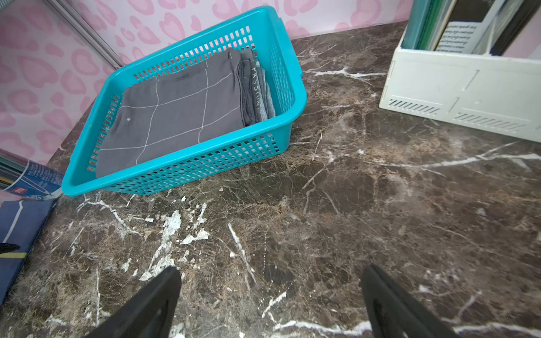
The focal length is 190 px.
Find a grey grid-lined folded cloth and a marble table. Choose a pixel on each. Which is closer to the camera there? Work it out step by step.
Grey grid-lined folded cloth: at (175, 110), depth ~ 32.0 cm
Marble table: at (351, 204), depth ~ 25.2 cm
Compare the depths: 25.2 < 32.0
Answer: marble table
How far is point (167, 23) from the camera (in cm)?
52.2
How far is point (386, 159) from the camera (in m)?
0.266
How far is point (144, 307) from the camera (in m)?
0.070
